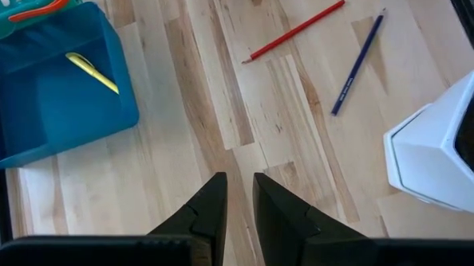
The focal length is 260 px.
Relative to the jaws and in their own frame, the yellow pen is 255 millimetres left, 43 millimetres up and 351 millimetres forward.
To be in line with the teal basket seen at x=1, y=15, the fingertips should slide 305 millimetres left.
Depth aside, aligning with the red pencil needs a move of 156 millimetres right and 109 millimetres up.
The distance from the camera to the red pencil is 386 millimetres.
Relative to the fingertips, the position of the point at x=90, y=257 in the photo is lower.
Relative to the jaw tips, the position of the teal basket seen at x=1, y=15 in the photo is higher.
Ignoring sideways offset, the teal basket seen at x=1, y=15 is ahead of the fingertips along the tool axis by 283 millimetres.
